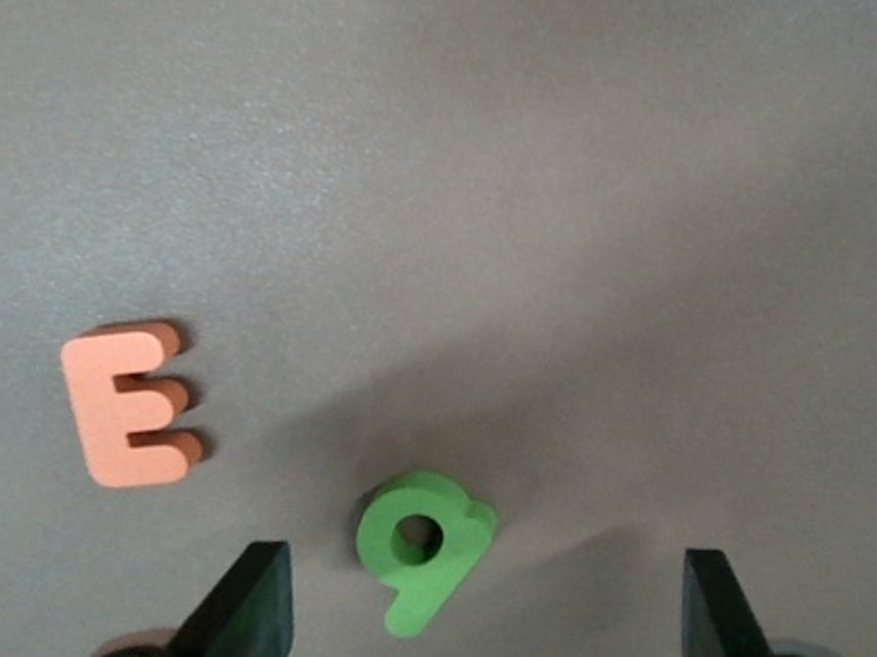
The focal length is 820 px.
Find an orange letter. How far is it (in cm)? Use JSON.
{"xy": [118, 408], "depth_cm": 15.7}
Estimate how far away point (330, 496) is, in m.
0.17
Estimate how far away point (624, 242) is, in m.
0.16
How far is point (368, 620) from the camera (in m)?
0.18
